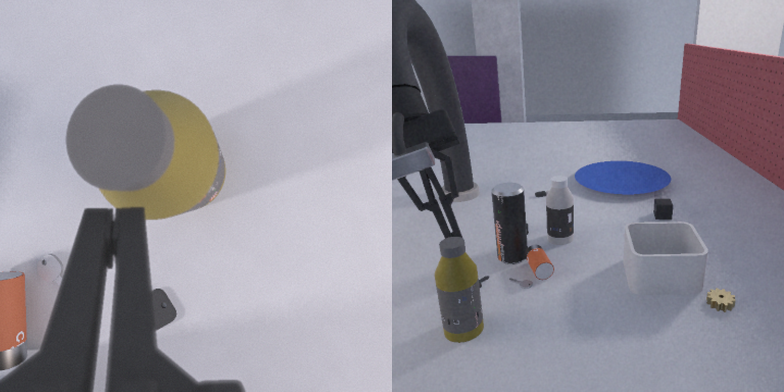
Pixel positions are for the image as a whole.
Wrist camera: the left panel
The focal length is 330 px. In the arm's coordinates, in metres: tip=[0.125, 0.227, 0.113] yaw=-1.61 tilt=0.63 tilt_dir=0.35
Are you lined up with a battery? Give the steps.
Battery: at (1, 321)
Going straight down, the gripper lands at: (139, 218)
Offset right in the image: about -0.118 m
Offset up in the image: about -0.073 m
Image right, in the arm's axes = (cos(yaw), sin(yaw)) = (cos(-1.61), sin(-1.61)) = (-0.039, -0.999)
Image up, in the arm's axes = (-sin(yaw), cos(yaw)) = (0.999, -0.039)
Move = offset right * image right + offset up * image up = -0.118 * (-0.039, -0.999) + (-0.073) * (0.999, -0.039) = (-0.068, 0.121) m
New position = tip + move = (0.125, 0.227) + (-0.068, 0.121) = (0.057, 0.348) m
Length of the move = sqrt((-0.068)^2 + 0.121^2) = 0.139 m
Lined up (within 0.02 m)? 0.139 >= 0.02, so no
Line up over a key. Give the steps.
Key: at (50, 268)
Going straight down, the gripper lands at: (139, 218)
Offset right in the image: about -0.096 m
Offset up in the image: about -0.042 m
Image right, in the arm's axes = (cos(yaw), sin(yaw)) = (cos(-1.61), sin(-1.61)) = (-0.039, -0.999)
Image up, in the arm's axes = (-sin(yaw), cos(yaw)) = (0.999, -0.039)
Move = offset right * image right + offset up * image up = -0.096 * (-0.039, -0.999) + (-0.042) * (0.999, -0.039) = (-0.038, 0.098) m
New position = tip + move = (0.125, 0.227) + (-0.038, 0.098) = (0.087, 0.325) m
Length of the move = sqrt((-0.038)^2 + 0.098^2) = 0.105 m
Lined up before moving (within 0.02 m)? 0.105 >= 0.02, so no
